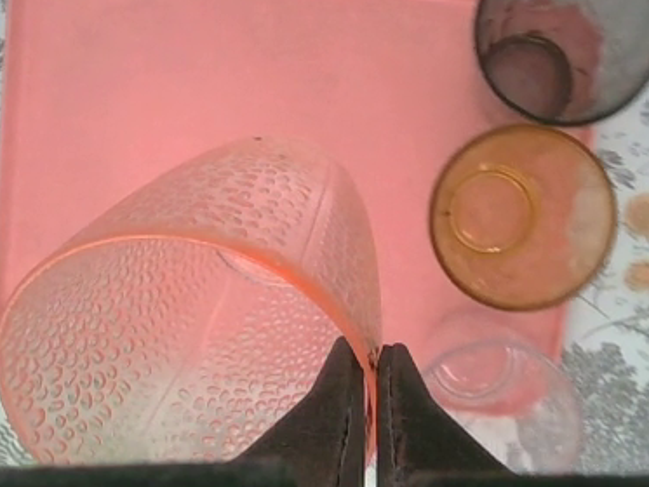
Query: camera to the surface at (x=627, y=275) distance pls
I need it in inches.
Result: It's about 16.8 in away.
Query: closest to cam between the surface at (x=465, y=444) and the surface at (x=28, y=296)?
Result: Looks like the surface at (x=465, y=444).
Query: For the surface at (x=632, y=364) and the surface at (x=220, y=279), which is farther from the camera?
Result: The surface at (x=632, y=364), it's more distant.
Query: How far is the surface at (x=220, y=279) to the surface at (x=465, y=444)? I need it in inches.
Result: Close to 5.3 in.
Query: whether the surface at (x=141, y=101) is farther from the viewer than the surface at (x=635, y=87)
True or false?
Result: True
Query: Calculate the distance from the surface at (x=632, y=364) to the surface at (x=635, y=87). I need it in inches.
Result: Estimated: 8.4 in.
